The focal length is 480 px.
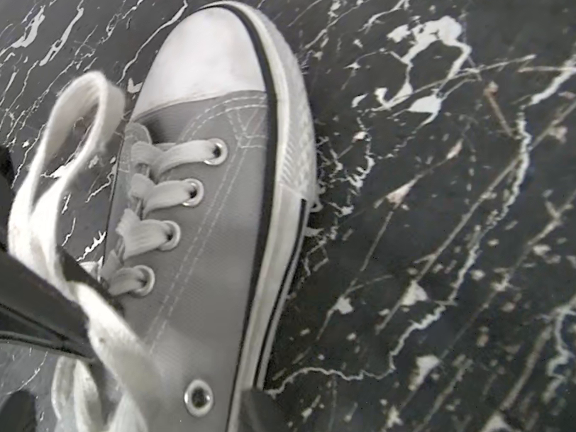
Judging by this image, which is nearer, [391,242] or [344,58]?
[391,242]

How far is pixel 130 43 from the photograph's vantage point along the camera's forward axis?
0.913ft

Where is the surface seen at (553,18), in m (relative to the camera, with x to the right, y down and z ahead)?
(0.086, -0.064, 0.189)

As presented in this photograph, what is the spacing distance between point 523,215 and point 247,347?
0.091 metres

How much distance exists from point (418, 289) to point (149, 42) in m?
0.194

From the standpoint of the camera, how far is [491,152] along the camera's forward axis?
18.1 centimetres

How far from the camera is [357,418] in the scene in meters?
0.168

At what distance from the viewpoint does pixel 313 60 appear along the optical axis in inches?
8.67

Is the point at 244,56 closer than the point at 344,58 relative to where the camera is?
Yes

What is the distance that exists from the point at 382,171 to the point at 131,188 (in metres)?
0.092

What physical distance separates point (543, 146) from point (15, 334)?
0.551ft

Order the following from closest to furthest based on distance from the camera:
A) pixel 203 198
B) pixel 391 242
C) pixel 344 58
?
pixel 203 198
pixel 391 242
pixel 344 58

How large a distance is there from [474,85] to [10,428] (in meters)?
0.176

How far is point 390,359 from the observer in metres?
0.171

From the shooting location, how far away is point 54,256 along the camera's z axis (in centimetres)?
11.7

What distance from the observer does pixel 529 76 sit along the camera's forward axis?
0.185 metres

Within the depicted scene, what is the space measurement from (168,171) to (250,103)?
0.123ft

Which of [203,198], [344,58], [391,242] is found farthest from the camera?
[344,58]

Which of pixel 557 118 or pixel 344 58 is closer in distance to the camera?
pixel 557 118

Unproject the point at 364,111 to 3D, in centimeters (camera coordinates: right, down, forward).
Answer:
(2.8, -4.0, 20.2)

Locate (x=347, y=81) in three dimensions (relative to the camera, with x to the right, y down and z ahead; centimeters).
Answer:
(2.3, -5.3, 21.0)

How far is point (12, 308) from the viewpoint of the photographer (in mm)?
110

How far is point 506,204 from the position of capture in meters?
0.175
